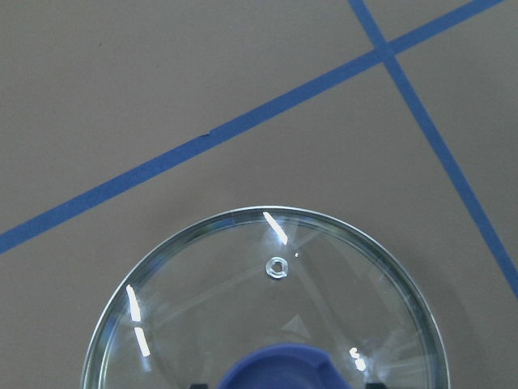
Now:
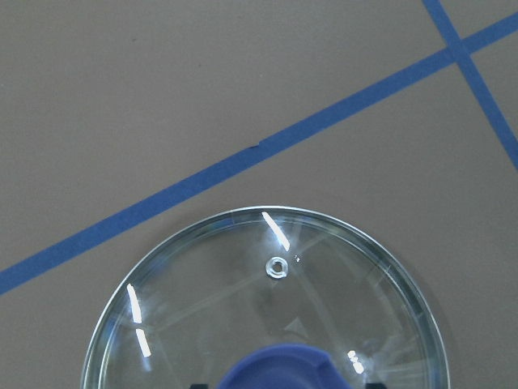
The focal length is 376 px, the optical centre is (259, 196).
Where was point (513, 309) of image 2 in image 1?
[432, 274]
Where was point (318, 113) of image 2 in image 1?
[261, 106]
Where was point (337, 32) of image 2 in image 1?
[278, 36]
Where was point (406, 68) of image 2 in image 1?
[339, 67]
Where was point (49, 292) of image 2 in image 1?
[27, 259]
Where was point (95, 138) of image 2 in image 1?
[67, 128]
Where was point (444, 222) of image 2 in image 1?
[371, 199]
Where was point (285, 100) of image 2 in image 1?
[232, 95]
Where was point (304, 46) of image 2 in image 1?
[249, 49]
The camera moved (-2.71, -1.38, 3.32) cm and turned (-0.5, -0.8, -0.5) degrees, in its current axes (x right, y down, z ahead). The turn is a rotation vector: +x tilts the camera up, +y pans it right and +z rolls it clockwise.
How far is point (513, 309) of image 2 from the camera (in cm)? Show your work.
In image 1: (432, 274)
Lens distortion: small
With the camera's turn undone = (432, 274) rotated by (0.5, 0.8, 0.5) degrees = (437, 273)
Parallax in x = 437 - 513 = -76 px
Pixels from centre = 437 - 259 = 178 px
Depth = (focal length * move right - pixels from centre * move ahead) / parallax = (376 * (-2.71) - 178 * 3.32) / (-76) = (-1018.96 - 590.96) / (-76) = -1609.92 / (-76) = 21.2 cm
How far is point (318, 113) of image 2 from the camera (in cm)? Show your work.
In image 1: (261, 106)
Lens distortion: small
With the camera's turn undone = (261, 106) rotated by (0.5, 0.8, 0.5) degrees = (267, 103)
Parallax in x = 267 - 318 = -51 px
Pixels from centre = 267 - 259 = 8 px
Depth = (focal length * move right - pixels from centre * move ahead) / parallax = (376 * (-2.71) - 8 * 3.32) / (-51) = (-1018.96 - 26.56) / (-51) = -1045.52 / (-51) = 20.5 cm
